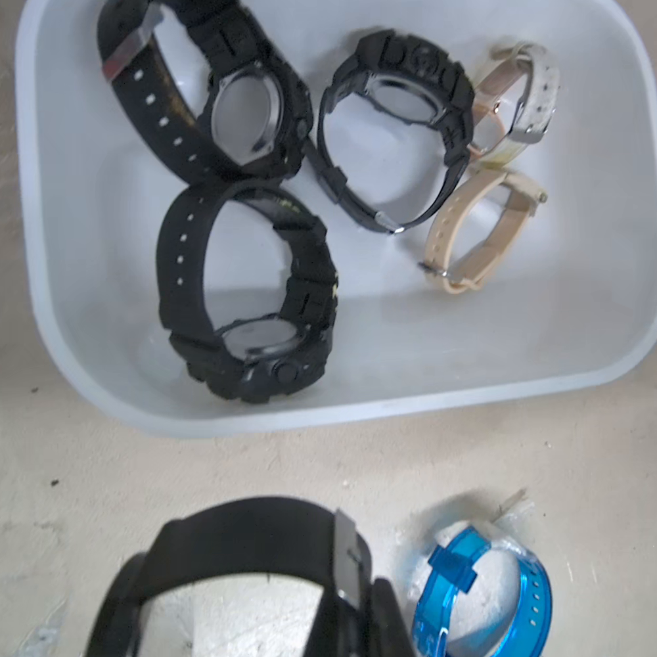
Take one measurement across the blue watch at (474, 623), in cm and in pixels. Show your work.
Actual size ~ 6.6 cm
Endpoints: (416, 609), (545, 640)
Size in pixels = sqrt((545 - 416)**2 + (640 - 609)**2) = 133 px
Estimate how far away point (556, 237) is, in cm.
24.5
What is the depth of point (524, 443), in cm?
23.8
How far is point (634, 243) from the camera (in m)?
0.203
